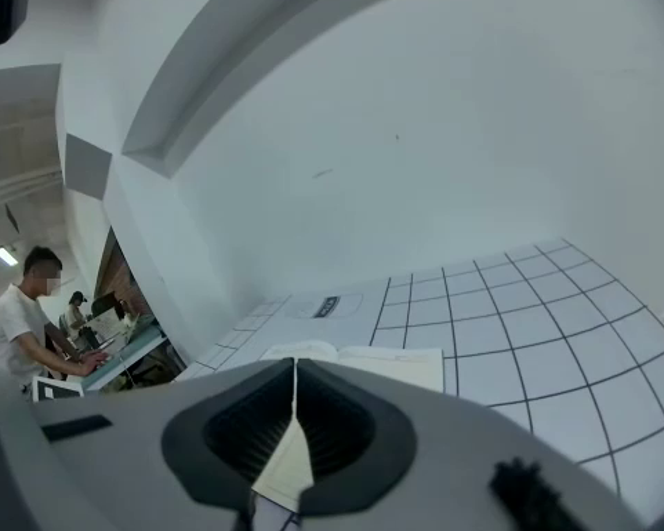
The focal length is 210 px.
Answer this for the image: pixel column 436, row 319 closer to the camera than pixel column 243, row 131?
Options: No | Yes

Yes

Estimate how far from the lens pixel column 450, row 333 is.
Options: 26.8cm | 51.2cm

26.8cm

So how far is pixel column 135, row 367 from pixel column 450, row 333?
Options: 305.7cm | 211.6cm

305.7cm

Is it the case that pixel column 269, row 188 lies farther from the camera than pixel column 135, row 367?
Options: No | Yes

No

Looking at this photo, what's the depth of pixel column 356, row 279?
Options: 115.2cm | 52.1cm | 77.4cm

52.1cm

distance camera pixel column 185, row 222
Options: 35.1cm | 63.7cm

63.7cm

